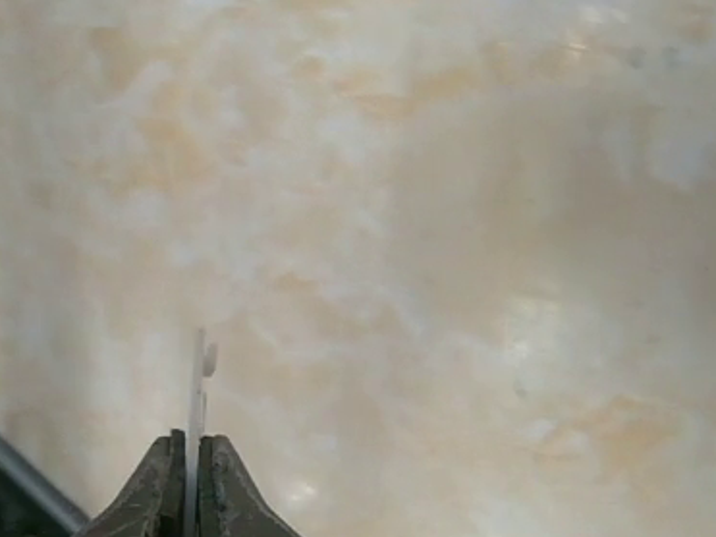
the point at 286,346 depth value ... 0.291 m
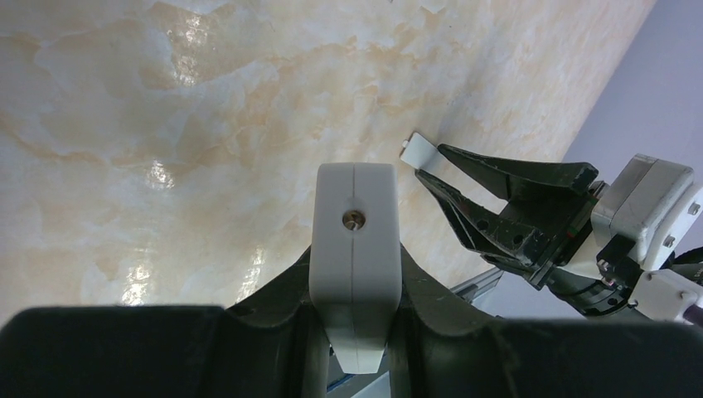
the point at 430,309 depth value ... 0.076 m
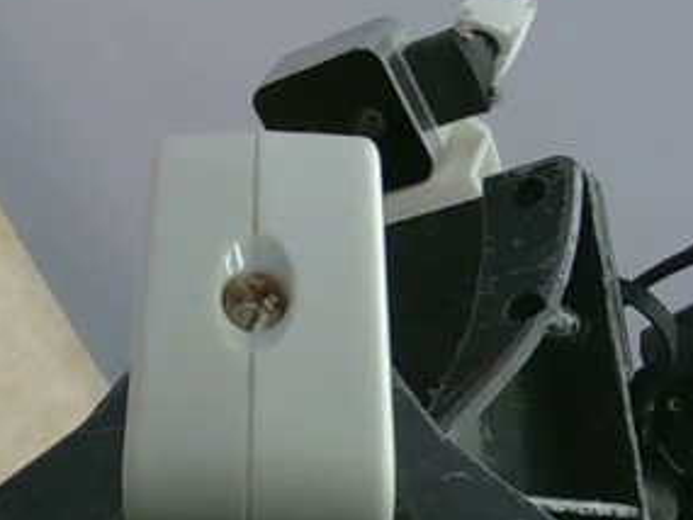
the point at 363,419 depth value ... 0.079 m
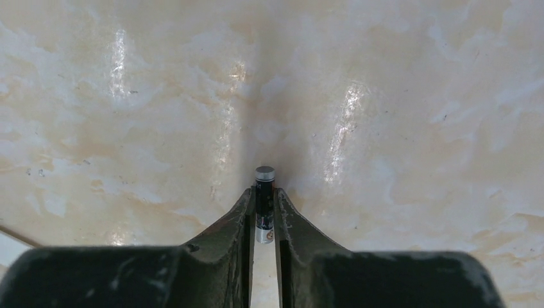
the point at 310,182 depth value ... 0.148 m
